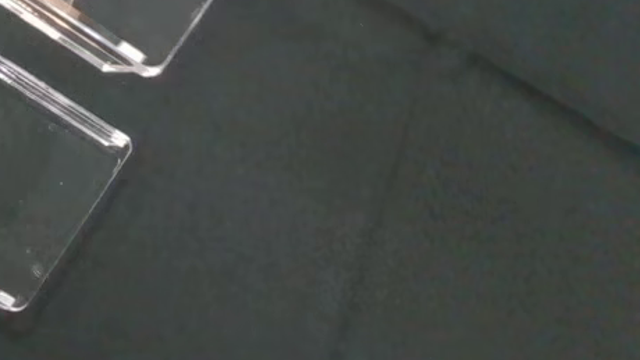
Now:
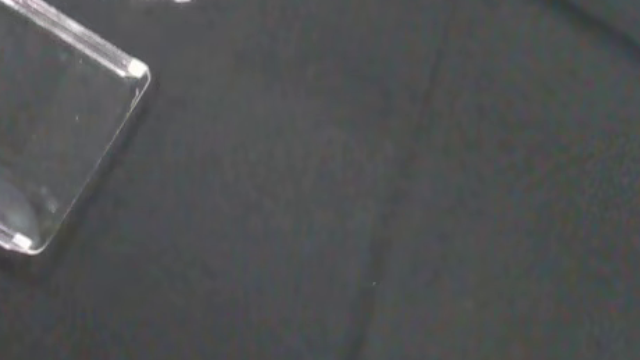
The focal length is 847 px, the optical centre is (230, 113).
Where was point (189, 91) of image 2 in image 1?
[168, 160]
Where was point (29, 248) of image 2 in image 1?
[12, 305]
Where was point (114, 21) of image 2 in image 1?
[100, 95]
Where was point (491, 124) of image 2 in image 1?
[455, 197]
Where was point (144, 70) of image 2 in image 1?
[126, 140]
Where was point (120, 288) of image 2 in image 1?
[96, 347]
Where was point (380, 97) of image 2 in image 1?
[349, 170]
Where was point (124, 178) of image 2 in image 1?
[104, 242]
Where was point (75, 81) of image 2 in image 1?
[61, 150]
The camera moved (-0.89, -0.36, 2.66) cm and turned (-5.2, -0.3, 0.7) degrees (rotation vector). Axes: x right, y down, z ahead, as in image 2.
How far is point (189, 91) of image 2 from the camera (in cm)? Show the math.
In image 1: (168, 160)
Lens distortion: small
With the camera's turn undone = (168, 160) rotated by (5.2, 0.3, -0.7) degrees = (173, 84)
Parallax in x = 173 − 189 = -16 px
Pixels from centre = 173 − 230 = -57 px
Depth = (focal length × move right − pixels from centre × move ahead) / parallax = (847 × (-0.89) − (-57) × 2.66) / (-16) = (-753.83 − (-151.62)) / (-16) = -602.21 / (-16) = 37.6 cm
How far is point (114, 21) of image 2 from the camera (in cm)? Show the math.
In image 1: (100, 95)
Lens distortion: small
With the camera's turn undone = (100, 95) rotated by (5.2, 0.3, -0.7) degrees = (103, 19)
Parallax in x = 103 − 114 = -11 px
Pixels from centre = 103 − 230 = -127 px
Depth = (focal length × move right − pixels from centre × move ahead) / parallax = (847 × (-0.89) − (-127) × 2.66) / (-11) = (-753.83 − (-337.82)) / (-11) = -416.01 / (-11) = 37.8 cm
